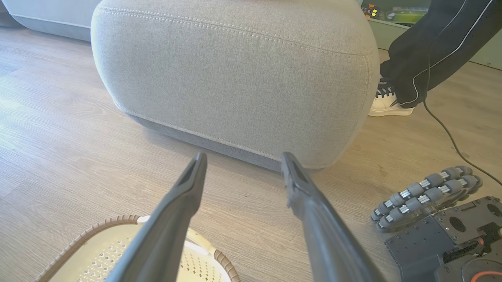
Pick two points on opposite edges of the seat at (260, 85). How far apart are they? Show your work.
Actual size ≈ 54.4 cm
Endpoints: (104, 85), (377, 85)
Size in pixels = 377 − 104 = 273 px
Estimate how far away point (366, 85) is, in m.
0.289
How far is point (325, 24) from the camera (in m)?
0.287
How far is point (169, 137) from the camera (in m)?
0.569
